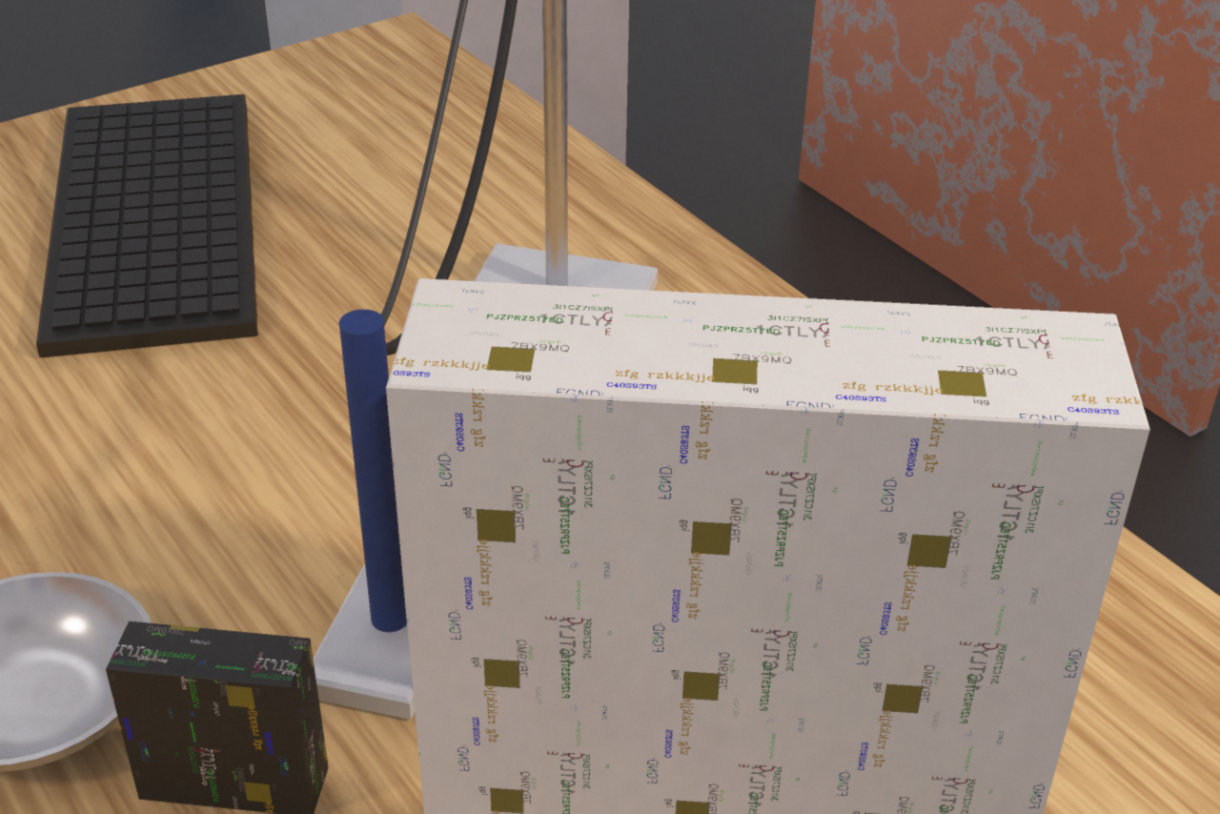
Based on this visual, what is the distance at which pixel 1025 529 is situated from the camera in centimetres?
49.0

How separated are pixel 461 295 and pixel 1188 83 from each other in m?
1.533

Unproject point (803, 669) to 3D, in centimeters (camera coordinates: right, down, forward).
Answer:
(6.3, 8.5, 53.4)

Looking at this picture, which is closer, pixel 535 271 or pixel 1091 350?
pixel 1091 350

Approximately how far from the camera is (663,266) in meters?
1.084

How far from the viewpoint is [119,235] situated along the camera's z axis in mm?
1079

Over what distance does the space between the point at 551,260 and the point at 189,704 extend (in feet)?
1.349

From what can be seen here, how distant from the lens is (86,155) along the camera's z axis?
115.5 centimetres

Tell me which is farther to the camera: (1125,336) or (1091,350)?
(1125,336)

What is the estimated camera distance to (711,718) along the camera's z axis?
55.1 cm

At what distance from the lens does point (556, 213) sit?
3.252 ft

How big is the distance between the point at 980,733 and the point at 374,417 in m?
0.302

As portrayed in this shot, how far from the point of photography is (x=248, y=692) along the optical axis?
2.239ft

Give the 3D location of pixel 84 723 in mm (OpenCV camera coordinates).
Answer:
(-244, 147, 766)

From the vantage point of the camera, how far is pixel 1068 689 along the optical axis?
53.1 centimetres

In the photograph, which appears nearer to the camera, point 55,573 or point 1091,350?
point 1091,350

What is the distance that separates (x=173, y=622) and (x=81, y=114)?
524mm
